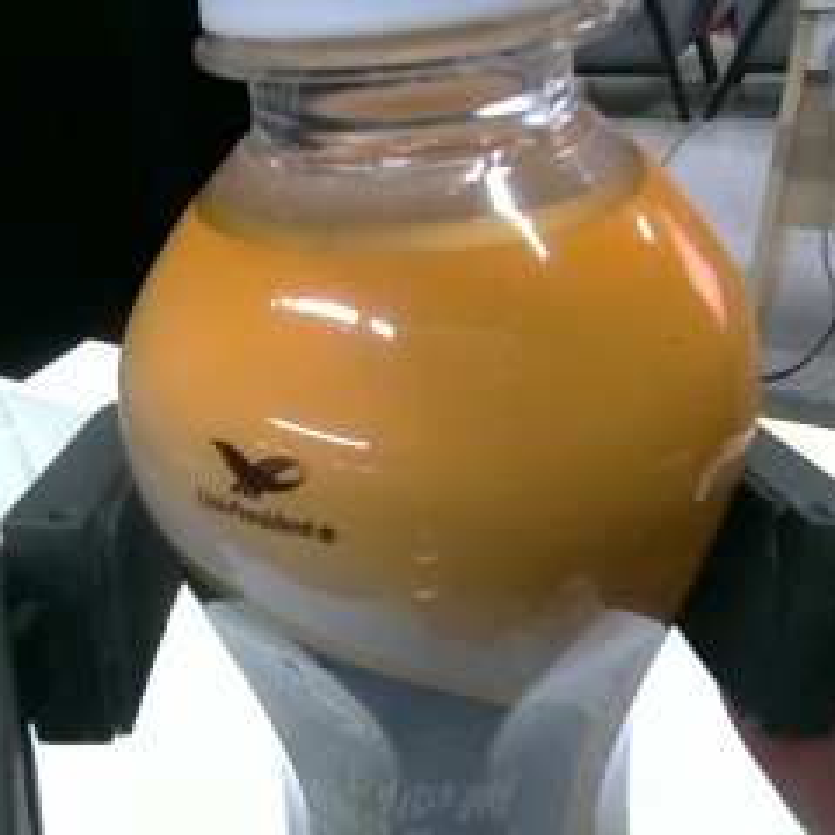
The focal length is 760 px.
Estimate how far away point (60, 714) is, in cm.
7.7
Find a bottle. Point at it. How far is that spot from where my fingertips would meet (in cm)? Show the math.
Where the fingertips would meet: pixel (427, 460), depth ≈ 11.2 cm
Bottle: pixel (436, 374), depth ≈ 6.0 cm
Forward = object depth - fingertip depth = 6.0 - 11.2 = -5.2 cm
Right of the fingertips ≈ -0.3 cm
Down from the fingertips ≈ -1.0 cm
Total distance = √(forward² + right² + down²) = √((-5.2)² + (-0.3)² + (-1.0)²) = 5.3 cm
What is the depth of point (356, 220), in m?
0.06
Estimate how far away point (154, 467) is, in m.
0.07
